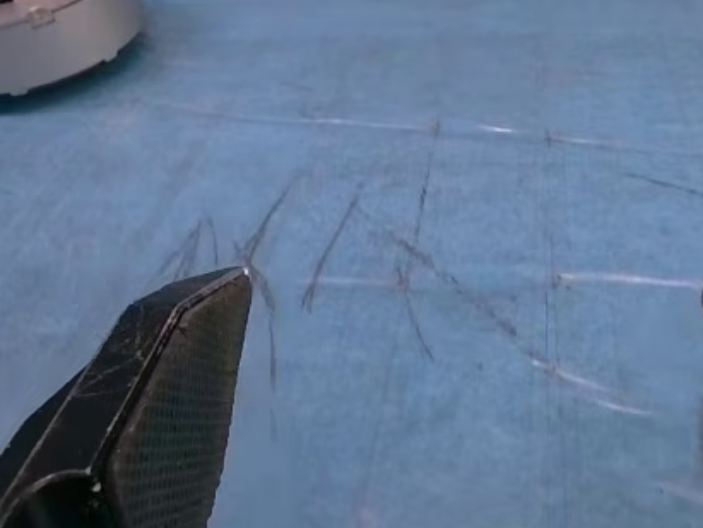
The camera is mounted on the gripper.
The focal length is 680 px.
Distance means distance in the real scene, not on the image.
d(the spot at <377, 236>, the spot at <358, 26>): 13.2 centimetres
the spot at <377, 236> distance from viewpoint: 19.4 centimetres
closest to lens, the spot at <406, 320> or the spot at <7, 453>: The spot at <7, 453>
the spot at <9, 252> distance to camera: 20.8 centimetres
measured depth of the spot at <134, 222>: 21.1 centimetres
